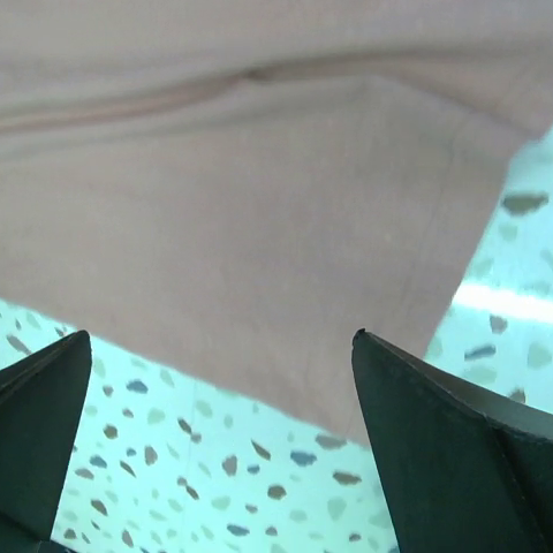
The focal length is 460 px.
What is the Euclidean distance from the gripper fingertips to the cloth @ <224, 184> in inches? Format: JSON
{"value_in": 5.7}
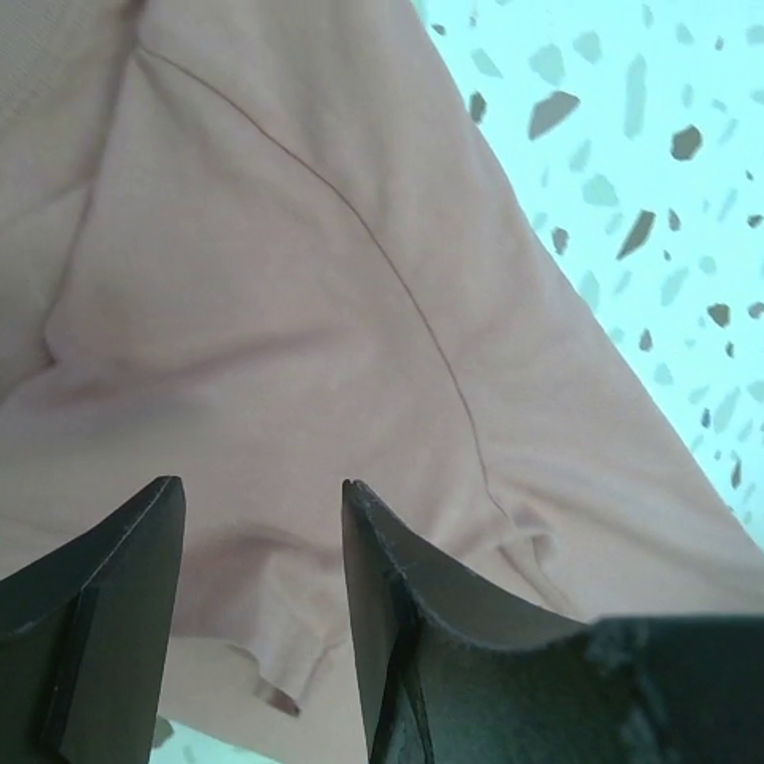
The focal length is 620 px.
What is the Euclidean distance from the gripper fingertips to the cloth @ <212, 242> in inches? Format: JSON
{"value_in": 3.6}
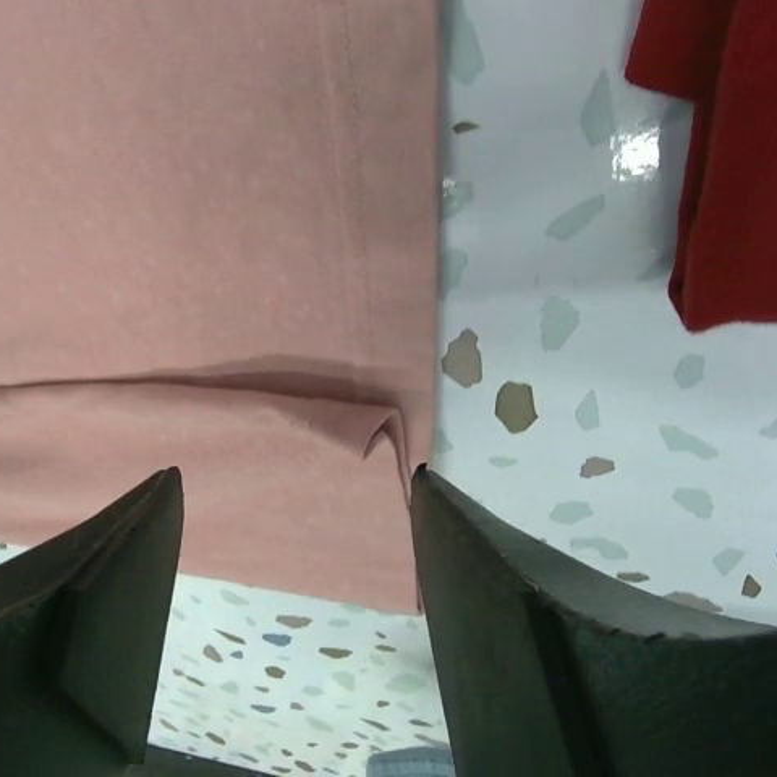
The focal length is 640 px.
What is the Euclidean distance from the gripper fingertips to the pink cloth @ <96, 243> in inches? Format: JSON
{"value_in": 4.1}
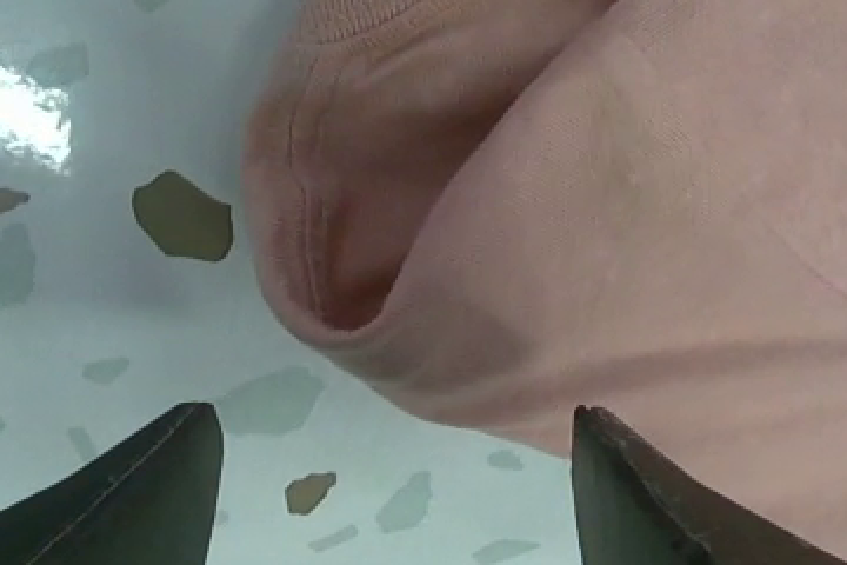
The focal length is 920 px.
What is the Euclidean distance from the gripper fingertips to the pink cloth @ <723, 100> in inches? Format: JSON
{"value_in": 3.1}
